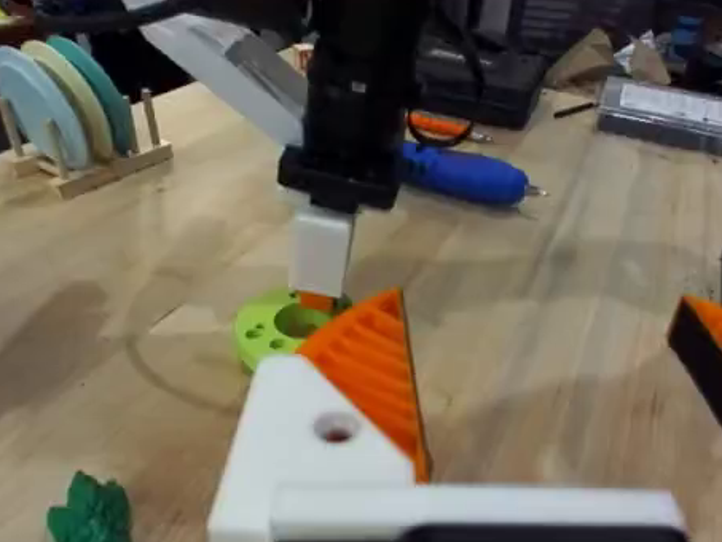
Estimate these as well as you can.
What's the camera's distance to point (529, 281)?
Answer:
Its depth is about 48.6 cm.
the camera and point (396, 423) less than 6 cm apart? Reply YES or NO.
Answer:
NO
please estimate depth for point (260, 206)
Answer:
About 56.9 cm.
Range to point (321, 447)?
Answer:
It's about 12.4 cm away.
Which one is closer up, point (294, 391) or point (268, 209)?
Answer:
Point (294, 391), by the look of it.
